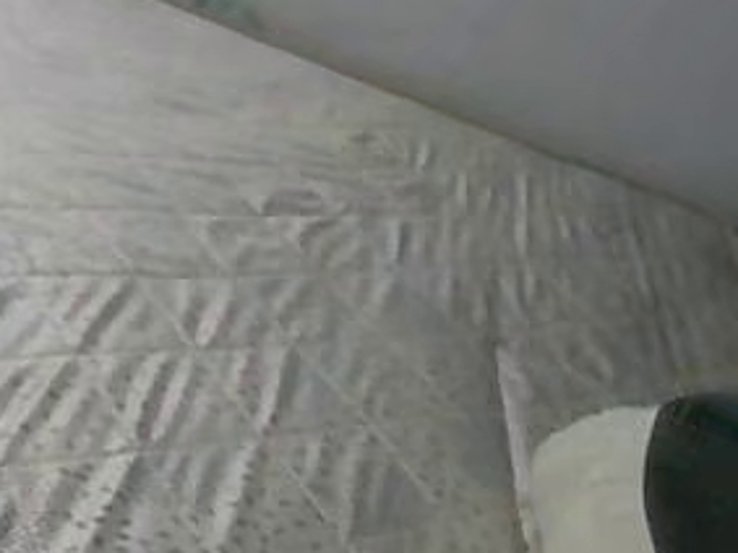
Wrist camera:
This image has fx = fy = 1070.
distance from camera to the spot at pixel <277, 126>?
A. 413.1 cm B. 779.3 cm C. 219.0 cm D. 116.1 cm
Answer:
D.
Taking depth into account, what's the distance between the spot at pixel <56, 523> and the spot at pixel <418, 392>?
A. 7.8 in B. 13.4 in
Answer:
B.
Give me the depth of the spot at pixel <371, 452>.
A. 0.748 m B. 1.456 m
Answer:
A.
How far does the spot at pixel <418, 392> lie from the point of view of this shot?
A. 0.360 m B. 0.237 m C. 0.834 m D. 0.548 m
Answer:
C.
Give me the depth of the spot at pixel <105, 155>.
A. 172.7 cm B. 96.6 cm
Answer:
B.
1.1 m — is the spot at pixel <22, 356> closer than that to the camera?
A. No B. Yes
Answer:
B.
